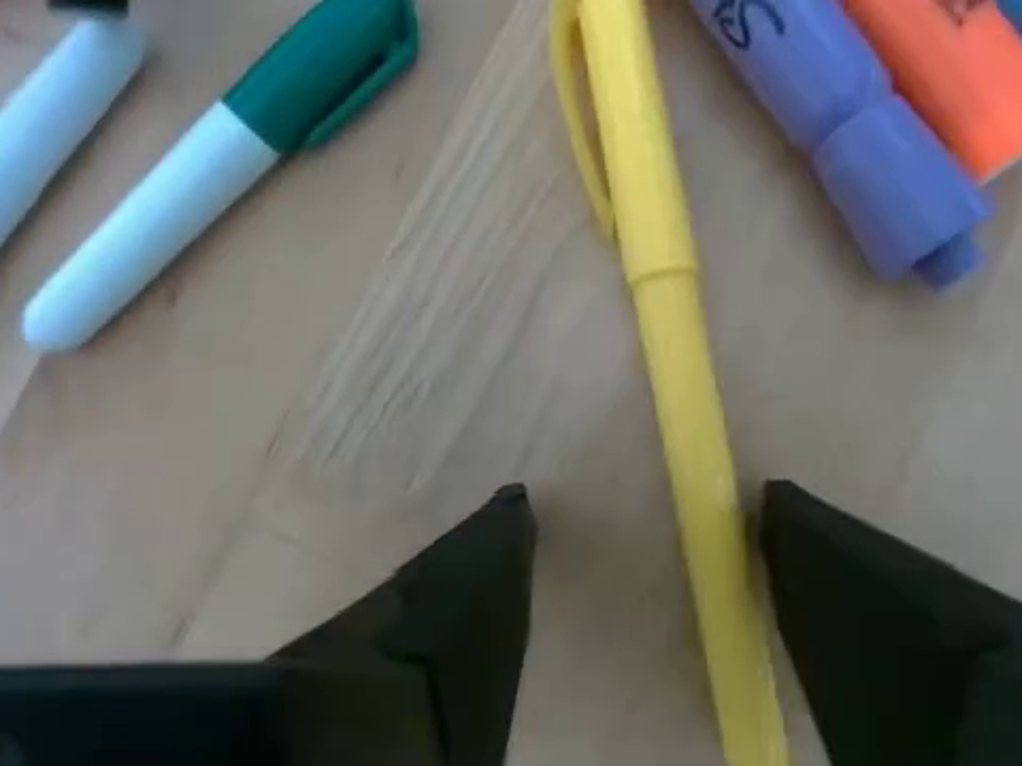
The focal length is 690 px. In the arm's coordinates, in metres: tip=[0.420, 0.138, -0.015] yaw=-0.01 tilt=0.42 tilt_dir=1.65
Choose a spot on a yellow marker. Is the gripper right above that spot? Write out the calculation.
Yellow marker: at (676, 343)
Where the gripper would land: (639, 509)
Offset right in the picture ~ 0.005 m
Offset up in the picture ~ 0.025 m
Picture right, in the arm's axes = (cos(yaw), sin(yaw)) = (cos(-0.01), sin(-0.01)) = (1.000, -0.010)
Picture up, in the arm's axes = (-sin(yaw), cos(yaw)) = (0.010, 1.000)
Move = offset right * picture right + offset up * picture up = 0.005 * (1.000, -0.010) + 0.025 * (0.010, 1.000) = (0.005, 0.025) m
Goal = tip + move = (0.420, 0.138) + (0.005, 0.025) = (0.425, 0.163) m
Distance to move = sqrt(0.005**2 + 0.025**2) = 0.025 m
Lined up (within 0.02 m)? 0.025 >= 0.02, so no
